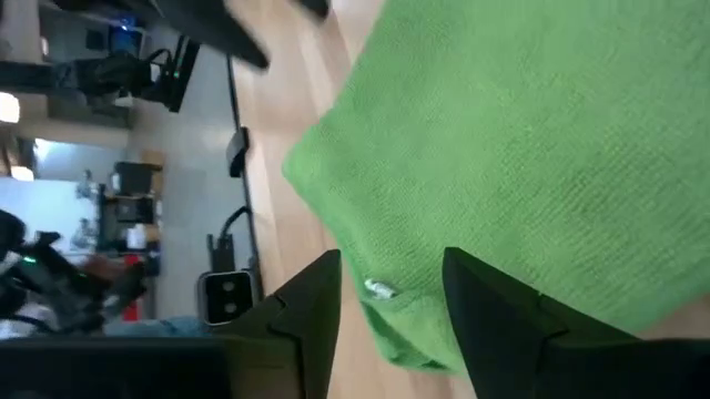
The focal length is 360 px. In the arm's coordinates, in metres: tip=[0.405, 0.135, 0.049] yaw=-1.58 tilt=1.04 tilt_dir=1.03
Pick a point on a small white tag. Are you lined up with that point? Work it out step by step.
Small white tag: pixel (378, 289)
Where the gripper would land if it went straight down: (490, 257)
Gap right in the image ≈ -0.044 m
Gap up in the image ≈ -0.015 m
Image right, in the arm's axes = (cos(yaw), sin(yaw)) = (cos(-1.58), sin(-1.58)) = (-0.009, -1.000)
Image up, in the arm's axes = (-sin(yaw), cos(yaw)) = (1.000, -0.009)
Move = gap right × image right + gap up × image up = -0.044 × (-0.009, -1.000) + (-0.015) × (1.000, -0.009) = (-0.015, 0.044) m
Target = tip + move = (0.405, 0.135) + (-0.015, 0.044) = (0.390, 0.179) m
Distance to move = √((-0.015)² + 0.044²) = 0.046 m
Lined up (within 0.02 m)? 0.046 ≥ 0.02, so no
